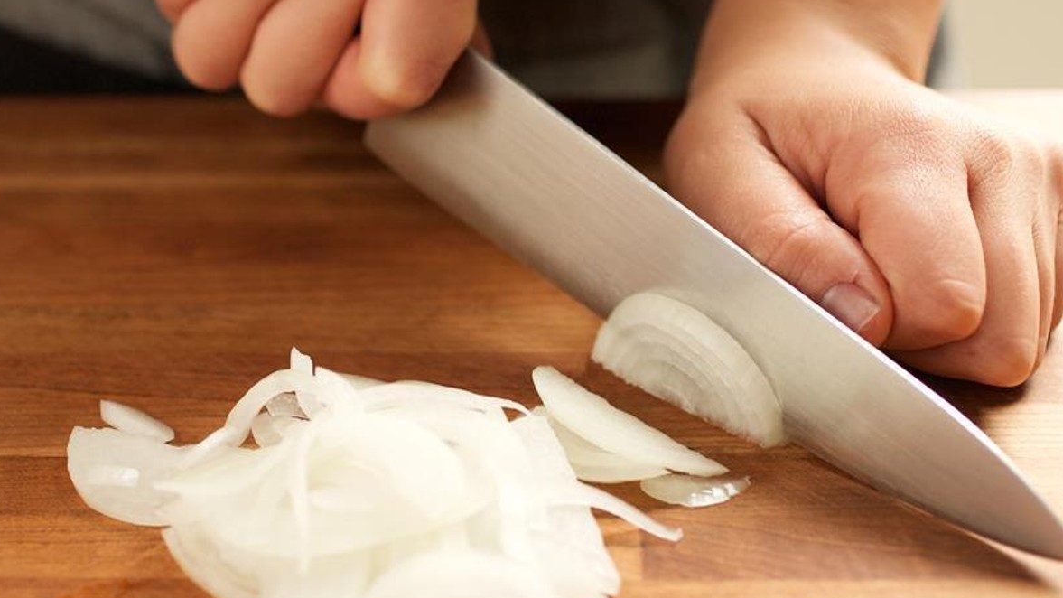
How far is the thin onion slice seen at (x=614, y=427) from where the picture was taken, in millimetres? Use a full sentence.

From where the picture was taken, the thin onion slice seen at (x=614, y=427) is about 520 mm away.

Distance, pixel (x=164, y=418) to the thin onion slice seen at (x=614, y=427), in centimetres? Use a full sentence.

distance from pixel (x=164, y=418) to the thin onion slice seen at (x=614, y=427) is roughly 11.8 cm

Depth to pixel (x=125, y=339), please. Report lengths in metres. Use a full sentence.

In this image, the depth of pixel (x=125, y=339) is roughly 0.583 m.

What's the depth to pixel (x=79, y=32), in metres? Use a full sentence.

The depth of pixel (x=79, y=32) is 0.754 m.

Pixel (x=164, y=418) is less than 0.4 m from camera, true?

No

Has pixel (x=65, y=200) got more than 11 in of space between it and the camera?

Yes

